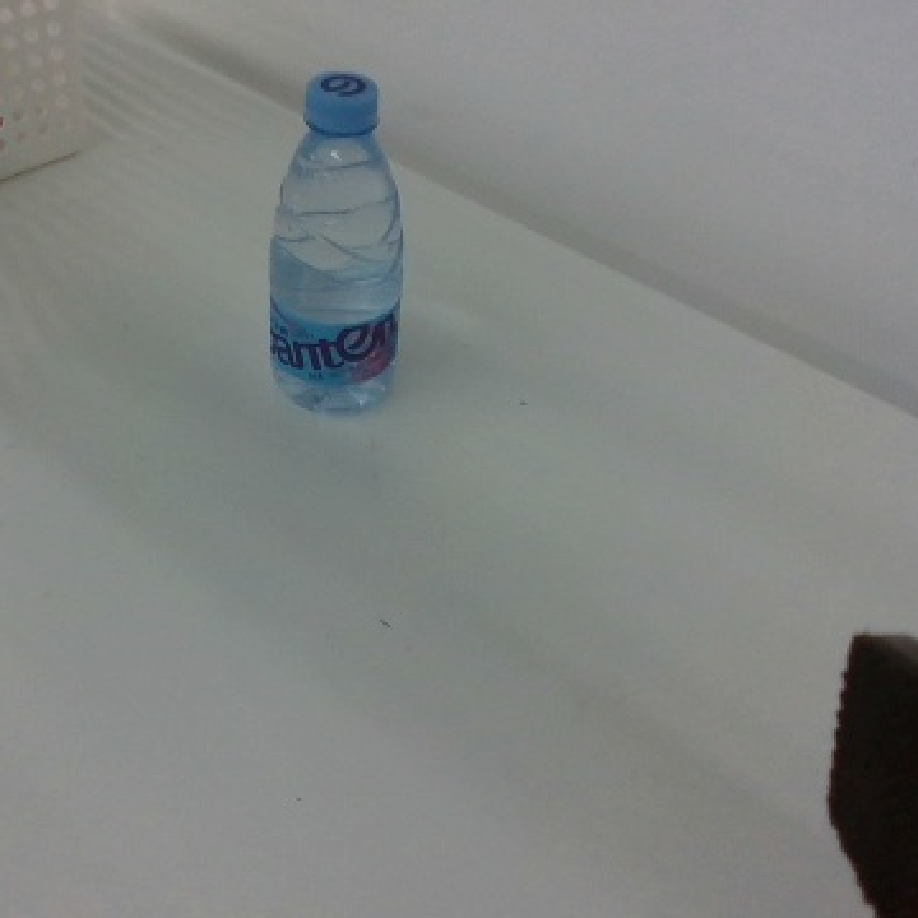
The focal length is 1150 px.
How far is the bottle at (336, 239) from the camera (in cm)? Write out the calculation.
Actual span ≈ 16.1 cm
Opposite edges: (336, 72), (336, 411)
Apparent span = 411 − 72 = 339 px
Distance = focal length × actual span / apparent span = 1150 × 16.1 / 339 = 54.6 cm
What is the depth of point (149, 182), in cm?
73.1
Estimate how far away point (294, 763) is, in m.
0.438
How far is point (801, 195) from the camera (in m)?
0.644
